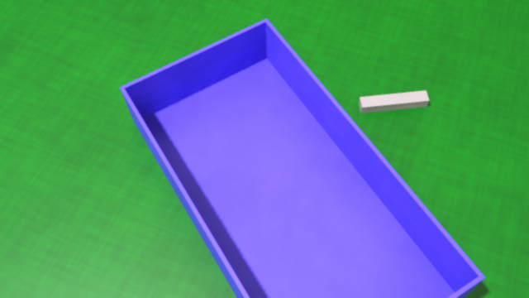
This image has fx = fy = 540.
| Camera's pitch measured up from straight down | 31° |
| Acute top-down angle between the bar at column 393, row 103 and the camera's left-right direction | 6° |
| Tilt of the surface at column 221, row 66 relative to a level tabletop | 90° |
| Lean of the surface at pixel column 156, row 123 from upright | 90° |
